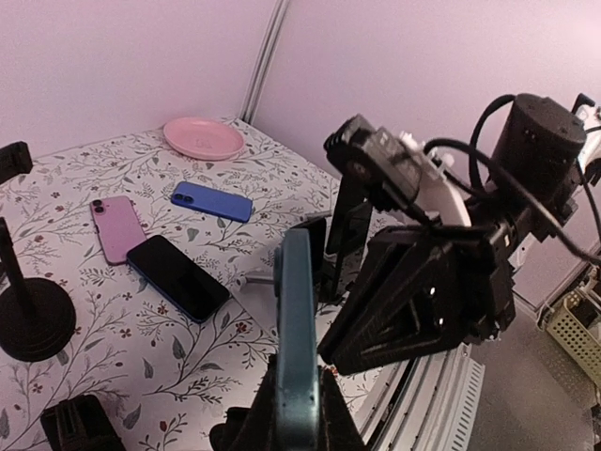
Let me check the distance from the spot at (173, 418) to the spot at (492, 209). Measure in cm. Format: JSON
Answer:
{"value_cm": 34}
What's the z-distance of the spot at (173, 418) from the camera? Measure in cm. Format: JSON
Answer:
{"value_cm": 27}
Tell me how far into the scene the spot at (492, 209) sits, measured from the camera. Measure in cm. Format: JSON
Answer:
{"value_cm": 19}
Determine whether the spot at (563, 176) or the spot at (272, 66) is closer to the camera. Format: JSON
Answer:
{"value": "spot at (563, 176)"}
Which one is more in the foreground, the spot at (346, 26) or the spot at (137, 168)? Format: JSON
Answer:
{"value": "spot at (137, 168)"}
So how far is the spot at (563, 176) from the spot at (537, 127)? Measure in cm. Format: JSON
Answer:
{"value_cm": 4}
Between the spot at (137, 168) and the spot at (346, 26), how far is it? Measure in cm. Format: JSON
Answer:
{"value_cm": 60}
